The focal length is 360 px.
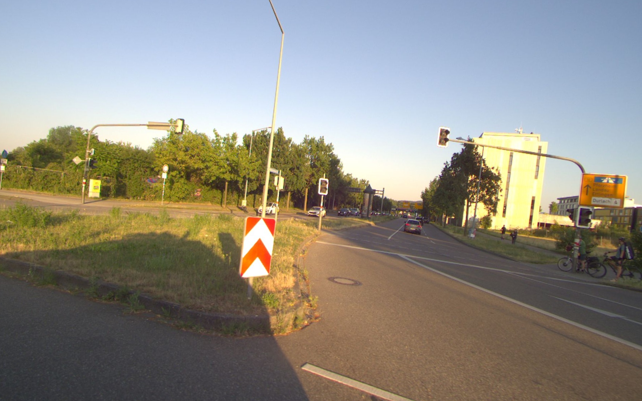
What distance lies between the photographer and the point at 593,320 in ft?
23.7

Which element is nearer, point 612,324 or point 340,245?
point 612,324

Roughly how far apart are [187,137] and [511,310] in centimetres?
3471

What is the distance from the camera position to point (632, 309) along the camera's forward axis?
9.21 meters

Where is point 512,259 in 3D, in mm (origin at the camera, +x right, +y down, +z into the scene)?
(11308, 3363, 21153)

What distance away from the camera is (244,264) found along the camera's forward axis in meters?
7.03

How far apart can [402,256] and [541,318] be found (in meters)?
7.86

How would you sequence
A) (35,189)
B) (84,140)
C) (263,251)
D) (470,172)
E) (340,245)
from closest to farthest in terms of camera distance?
(263,251) → (340,245) → (35,189) → (84,140) → (470,172)

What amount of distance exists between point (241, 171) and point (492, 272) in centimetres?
2846

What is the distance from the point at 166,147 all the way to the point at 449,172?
32.4m

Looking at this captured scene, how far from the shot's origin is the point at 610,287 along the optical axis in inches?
541

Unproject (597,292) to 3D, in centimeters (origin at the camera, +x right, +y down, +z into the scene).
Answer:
(889, 287, 1155)

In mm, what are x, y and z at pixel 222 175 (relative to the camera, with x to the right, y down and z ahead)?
(-10392, -2488, 37252)

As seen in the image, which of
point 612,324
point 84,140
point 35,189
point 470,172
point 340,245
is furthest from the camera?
point 470,172

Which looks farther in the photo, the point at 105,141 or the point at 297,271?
the point at 105,141

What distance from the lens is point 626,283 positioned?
14.5 meters

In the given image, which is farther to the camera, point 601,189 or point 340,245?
point 601,189

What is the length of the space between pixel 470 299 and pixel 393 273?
2.40 m

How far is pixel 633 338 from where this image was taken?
20.2 feet

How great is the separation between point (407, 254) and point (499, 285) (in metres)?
5.88

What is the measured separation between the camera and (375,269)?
10115 millimetres

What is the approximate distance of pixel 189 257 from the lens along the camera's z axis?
6760 mm

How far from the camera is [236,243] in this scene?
9.76m
